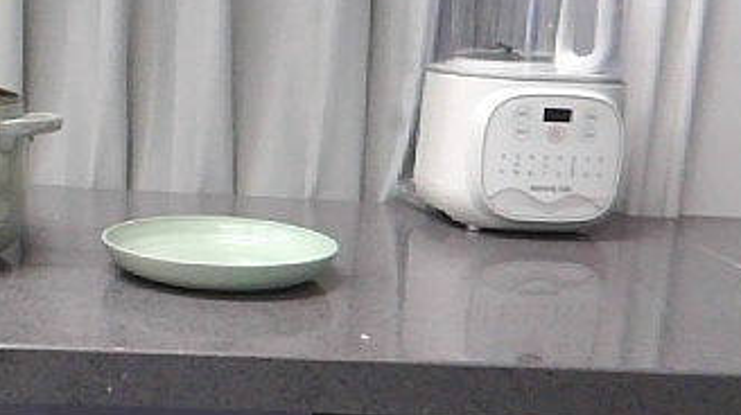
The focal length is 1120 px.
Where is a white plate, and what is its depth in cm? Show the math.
Location: (202, 267)
Endpoints: (111, 252), (335, 252)
Apparent size = 335 − 111 = 224 px
True size ≈ 17.7 cm
Depth = focal length × true size / apparent size = 1120 × 17.7 / 224 = 88.5 cm
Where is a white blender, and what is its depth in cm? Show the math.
Location: (522, 131)
Endpoints: (433, 49), (620, 58)
Apparent size = √((620 − 433)² + (58 − 49)²) = 187 px
True size ≈ 19.2 cm
Depth = focal length × true size / apparent size = 1120 × 19.2 / 187 = 115.0 cm
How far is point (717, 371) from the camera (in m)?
0.740
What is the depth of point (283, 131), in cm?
129.9
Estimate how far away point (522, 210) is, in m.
1.093
